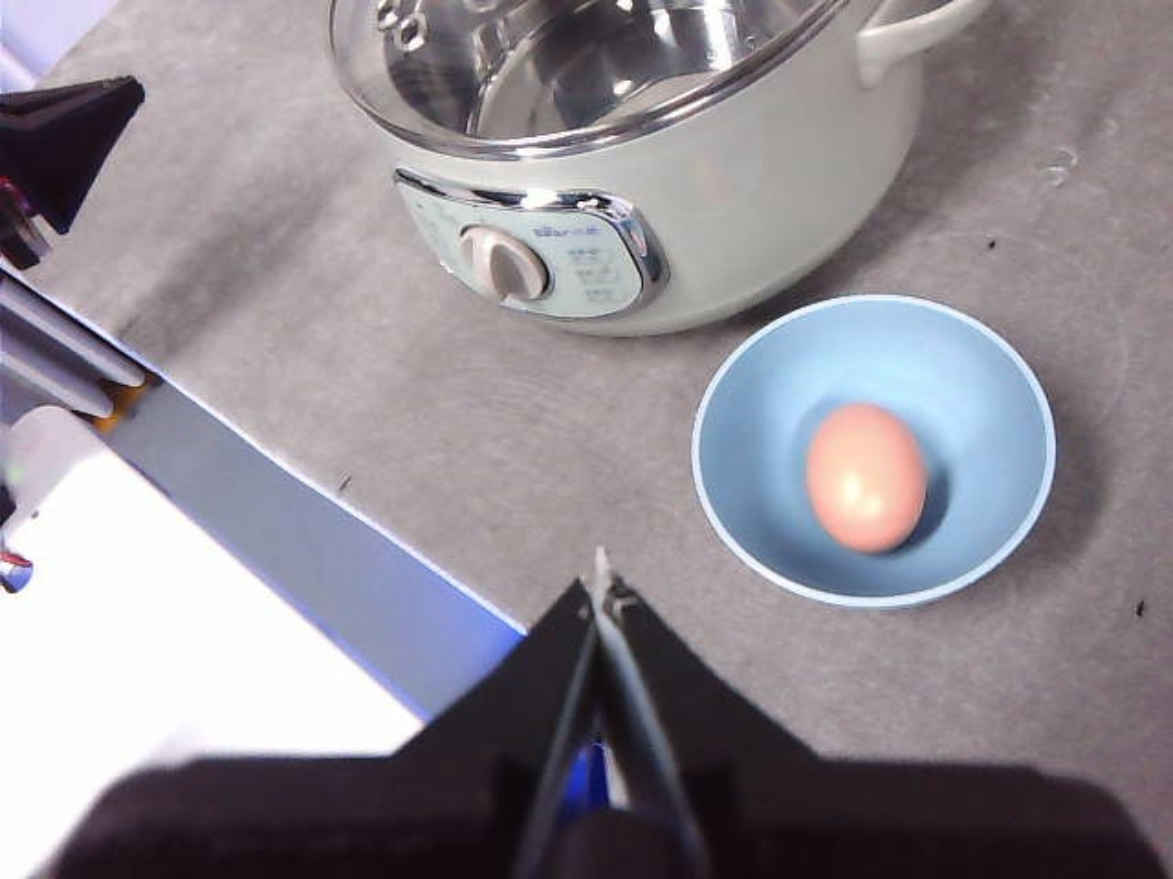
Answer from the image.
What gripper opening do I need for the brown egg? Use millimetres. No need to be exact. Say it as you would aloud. Forty-four millimetres.
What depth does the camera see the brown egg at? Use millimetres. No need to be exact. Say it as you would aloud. Three hundred two millimetres.
